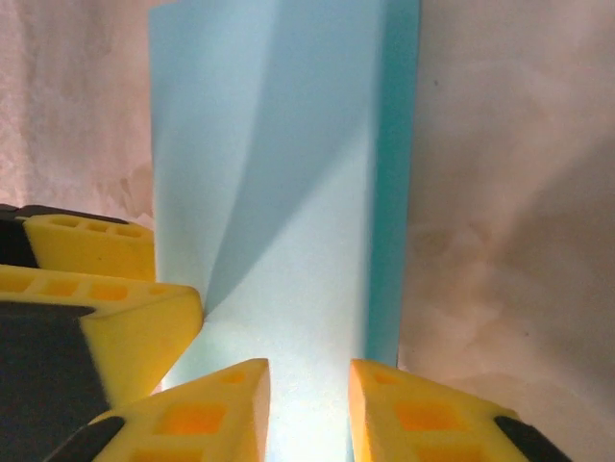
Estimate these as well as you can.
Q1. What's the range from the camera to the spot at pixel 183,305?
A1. 0.117 m

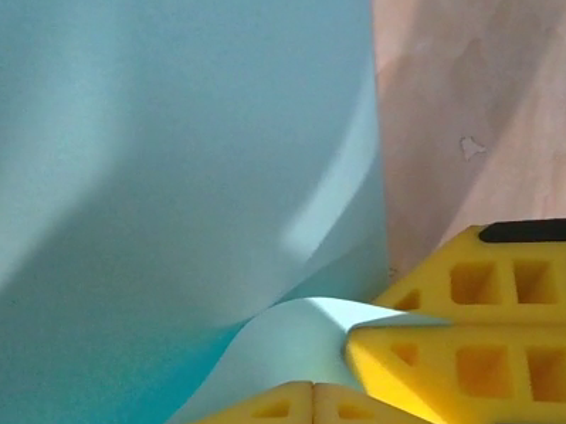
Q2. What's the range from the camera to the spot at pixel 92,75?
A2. 0.076 m

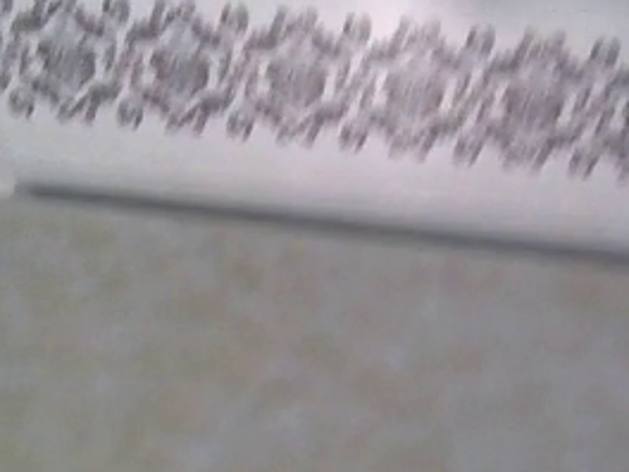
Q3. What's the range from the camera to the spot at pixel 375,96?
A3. 0.480 m

